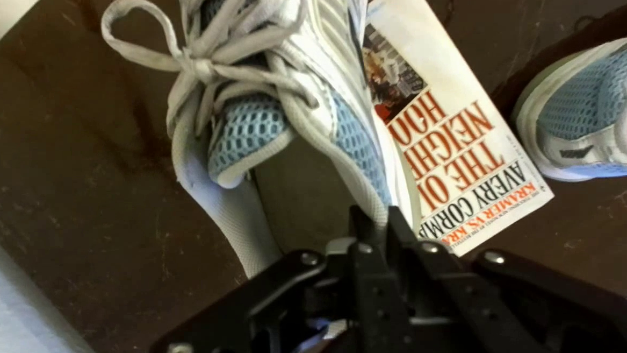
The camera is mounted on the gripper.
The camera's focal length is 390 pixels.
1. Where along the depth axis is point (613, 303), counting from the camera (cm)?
10.0 cm
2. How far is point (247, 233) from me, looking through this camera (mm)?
185 mm
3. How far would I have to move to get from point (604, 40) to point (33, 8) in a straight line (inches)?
17.4 in
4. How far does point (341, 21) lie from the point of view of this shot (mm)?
162 mm
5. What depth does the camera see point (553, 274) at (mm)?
113 mm
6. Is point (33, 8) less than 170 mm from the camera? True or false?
false
